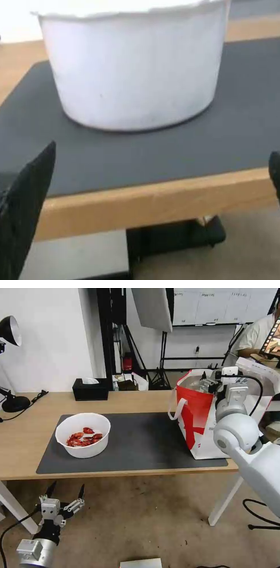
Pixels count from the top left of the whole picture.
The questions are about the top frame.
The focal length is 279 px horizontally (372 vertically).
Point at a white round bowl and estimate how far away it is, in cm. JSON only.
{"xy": [135, 56], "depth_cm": 24.9}
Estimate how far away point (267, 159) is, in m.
0.24
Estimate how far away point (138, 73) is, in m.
0.26
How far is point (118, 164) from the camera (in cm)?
25.0
